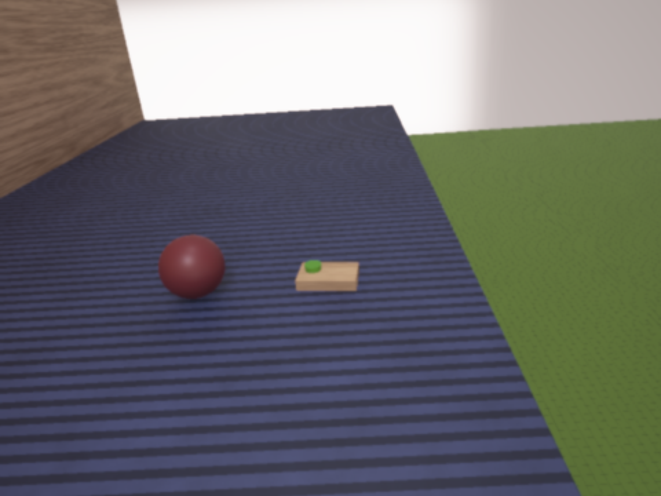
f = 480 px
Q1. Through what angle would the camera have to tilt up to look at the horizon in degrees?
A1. 26 degrees

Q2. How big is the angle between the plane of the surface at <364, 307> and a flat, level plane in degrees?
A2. 0 degrees

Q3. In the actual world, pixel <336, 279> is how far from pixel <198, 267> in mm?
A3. 139 millimeters

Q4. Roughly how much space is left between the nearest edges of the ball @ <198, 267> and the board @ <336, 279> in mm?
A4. 75 millimeters

